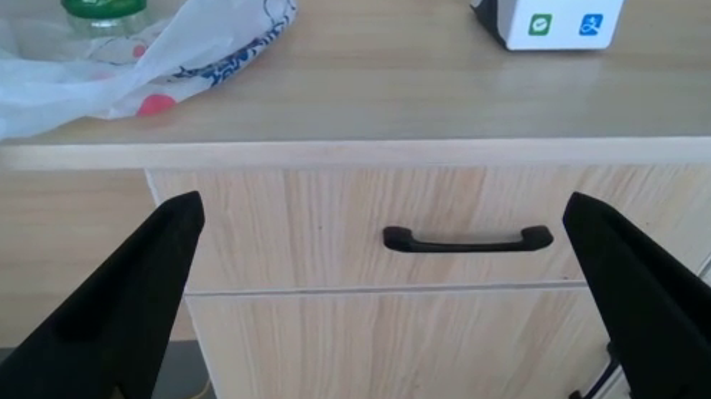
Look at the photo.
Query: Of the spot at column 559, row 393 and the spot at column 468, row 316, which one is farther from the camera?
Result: spot at column 559, row 393
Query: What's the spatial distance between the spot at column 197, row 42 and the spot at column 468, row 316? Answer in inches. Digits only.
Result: 12.8
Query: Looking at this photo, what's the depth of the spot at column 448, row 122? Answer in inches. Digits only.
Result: 12.9
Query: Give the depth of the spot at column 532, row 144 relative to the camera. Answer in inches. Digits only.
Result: 12.5
